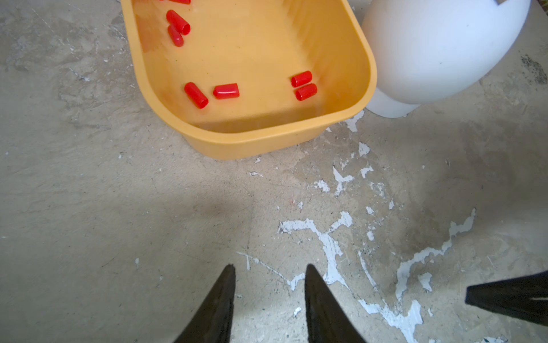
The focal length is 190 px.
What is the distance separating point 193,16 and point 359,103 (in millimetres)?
190

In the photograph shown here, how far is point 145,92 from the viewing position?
0.102 metres

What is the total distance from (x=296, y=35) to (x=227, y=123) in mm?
128

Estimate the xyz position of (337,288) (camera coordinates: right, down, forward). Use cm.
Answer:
(5.5, 9.4, 16.0)

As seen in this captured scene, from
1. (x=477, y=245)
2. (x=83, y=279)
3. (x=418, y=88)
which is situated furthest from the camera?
(x=477, y=245)

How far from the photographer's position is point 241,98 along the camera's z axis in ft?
0.608

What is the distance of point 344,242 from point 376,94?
0.143 meters

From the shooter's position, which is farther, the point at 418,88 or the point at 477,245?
the point at 477,245

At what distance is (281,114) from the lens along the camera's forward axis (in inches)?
7.46

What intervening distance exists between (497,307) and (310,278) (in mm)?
136

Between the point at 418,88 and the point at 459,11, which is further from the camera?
the point at 418,88

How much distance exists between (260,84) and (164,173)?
0.119 m

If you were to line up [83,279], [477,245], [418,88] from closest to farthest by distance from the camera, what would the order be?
[83,279] → [418,88] → [477,245]

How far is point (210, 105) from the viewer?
0.177 meters

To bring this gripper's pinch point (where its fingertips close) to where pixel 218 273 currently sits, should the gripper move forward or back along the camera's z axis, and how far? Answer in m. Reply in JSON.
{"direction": "forward", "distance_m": 0.050}

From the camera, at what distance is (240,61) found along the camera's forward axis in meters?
0.197

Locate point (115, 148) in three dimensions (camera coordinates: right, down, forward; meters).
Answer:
(-0.125, -0.015, 0.153)

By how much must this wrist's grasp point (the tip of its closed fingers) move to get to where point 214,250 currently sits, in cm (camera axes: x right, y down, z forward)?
(-4.5, 0.9, 5.3)

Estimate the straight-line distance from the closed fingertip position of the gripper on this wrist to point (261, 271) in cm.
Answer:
6.3

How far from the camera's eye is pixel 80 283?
12.7cm

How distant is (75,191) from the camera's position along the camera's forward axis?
0.140m

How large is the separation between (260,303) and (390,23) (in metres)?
0.232

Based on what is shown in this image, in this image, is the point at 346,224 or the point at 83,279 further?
the point at 346,224

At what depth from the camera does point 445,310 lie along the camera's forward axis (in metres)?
0.175

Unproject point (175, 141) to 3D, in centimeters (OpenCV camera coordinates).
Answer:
(-8.3, -2.1, 16.5)

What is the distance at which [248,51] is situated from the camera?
20.2 cm

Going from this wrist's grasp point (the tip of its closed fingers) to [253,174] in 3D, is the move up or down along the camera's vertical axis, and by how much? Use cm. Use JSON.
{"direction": "up", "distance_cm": 4.5}
